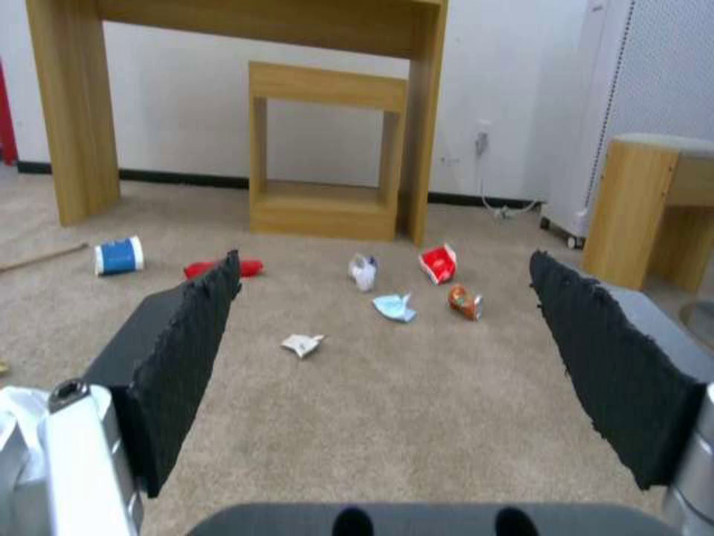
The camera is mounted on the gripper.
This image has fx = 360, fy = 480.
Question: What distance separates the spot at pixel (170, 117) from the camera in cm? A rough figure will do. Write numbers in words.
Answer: One hundred seventy-nine centimetres.

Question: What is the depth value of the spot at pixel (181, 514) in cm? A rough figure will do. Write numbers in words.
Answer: Forty-nine centimetres.

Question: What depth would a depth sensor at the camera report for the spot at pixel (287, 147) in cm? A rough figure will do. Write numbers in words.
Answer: One hundred eighty-eight centimetres.

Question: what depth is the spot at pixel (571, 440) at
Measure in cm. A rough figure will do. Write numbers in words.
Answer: Sixty-seven centimetres.

